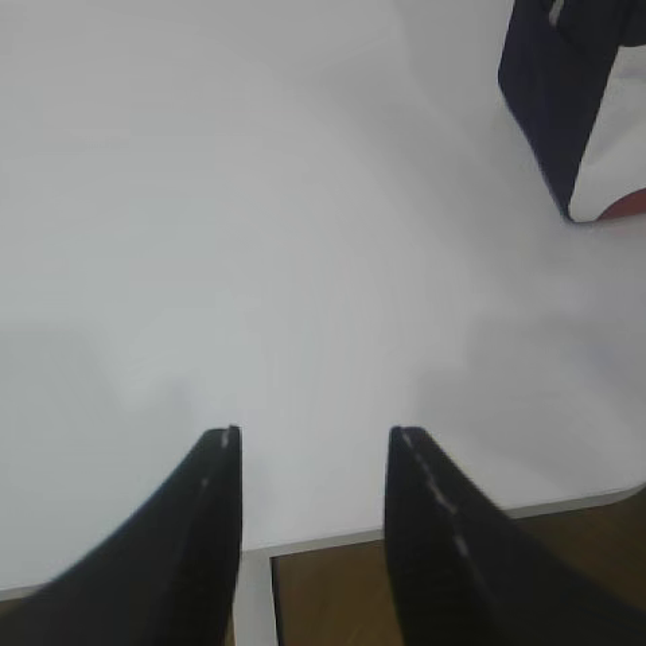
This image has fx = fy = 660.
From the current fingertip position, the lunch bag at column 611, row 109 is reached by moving 0.153 m right, 0.045 m up and 0.254 m forward.
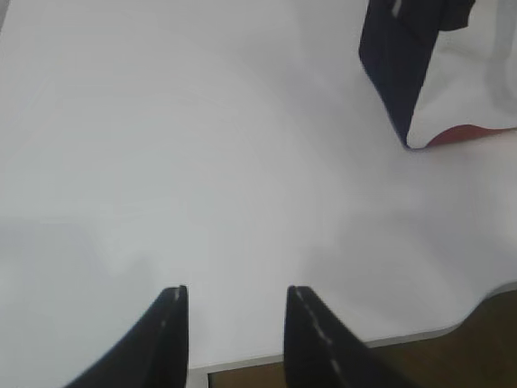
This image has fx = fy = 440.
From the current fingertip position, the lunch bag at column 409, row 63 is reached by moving 0.141 m right, 0.051 m up and 0.278 m forward.
